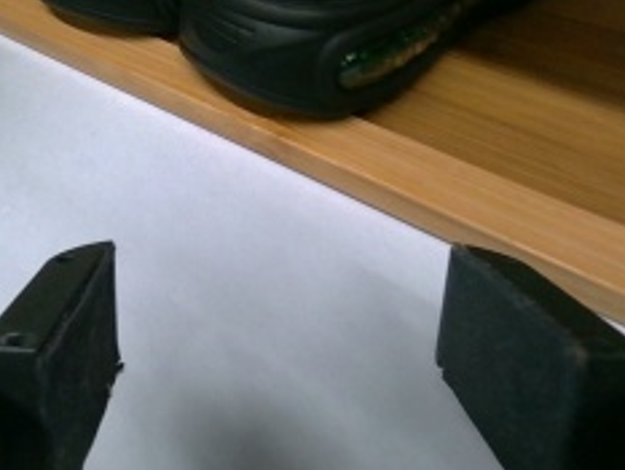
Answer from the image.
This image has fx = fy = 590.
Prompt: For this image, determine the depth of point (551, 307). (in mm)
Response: 81 millimetres.

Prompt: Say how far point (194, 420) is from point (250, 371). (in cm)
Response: 1.7 centimetres.

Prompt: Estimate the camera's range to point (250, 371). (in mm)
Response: 134 millimetres.

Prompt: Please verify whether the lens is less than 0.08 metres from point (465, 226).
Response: Nope.

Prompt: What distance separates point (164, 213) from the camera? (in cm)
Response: 16.2 centimetres.

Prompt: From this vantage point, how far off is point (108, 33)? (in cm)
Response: 19.8 centimetres.

